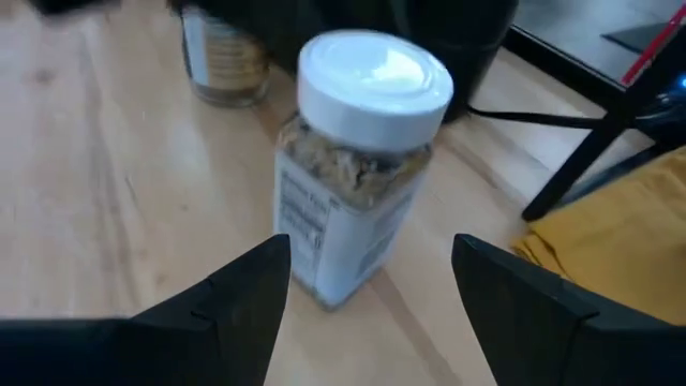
From the camera, how far is the spot at (370, 172)?
A) 6.6 cm
B) 9.8 cm
B
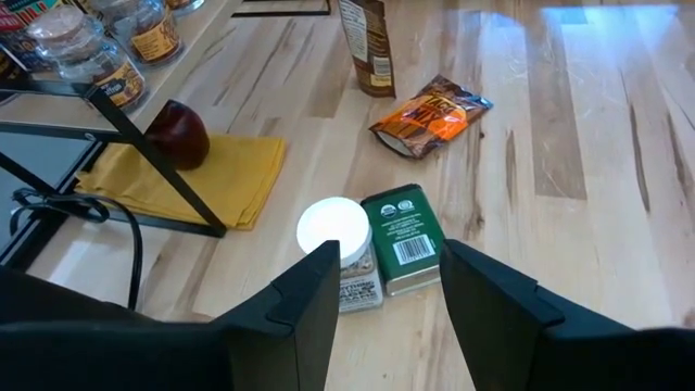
From the camera, how far is the spot at (558, 188)?
A) 54.8 cm
B) 91.5 cm
C) 32.8 cm
C
